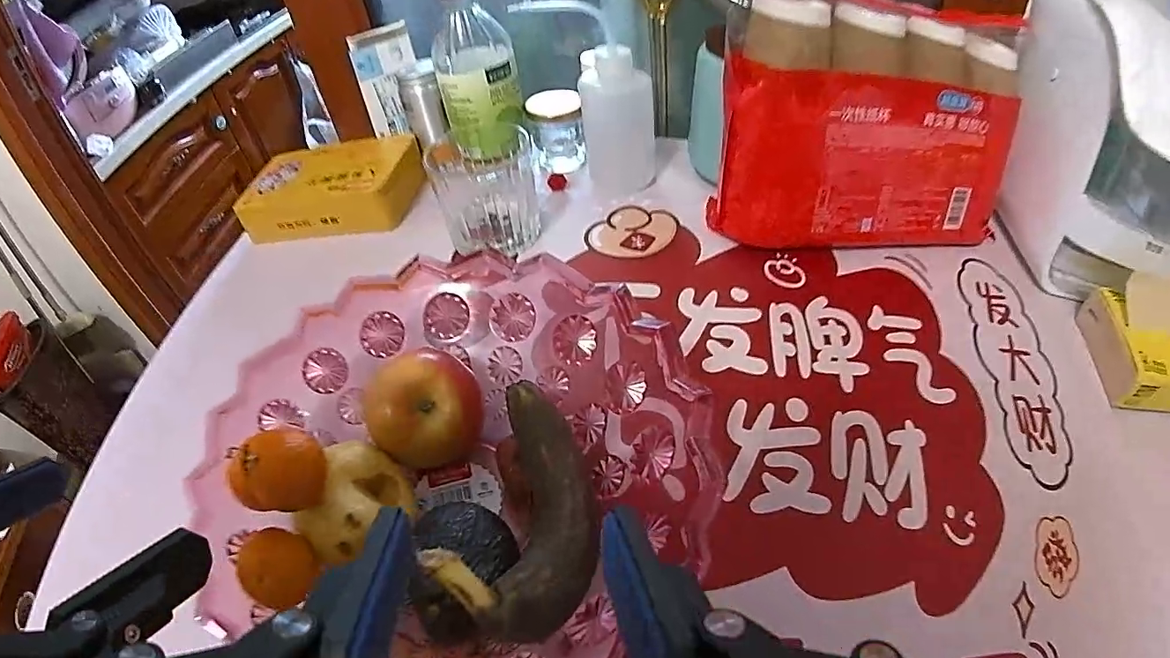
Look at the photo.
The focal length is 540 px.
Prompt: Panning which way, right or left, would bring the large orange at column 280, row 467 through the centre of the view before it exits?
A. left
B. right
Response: A

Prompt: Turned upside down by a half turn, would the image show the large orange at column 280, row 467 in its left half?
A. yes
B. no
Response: B

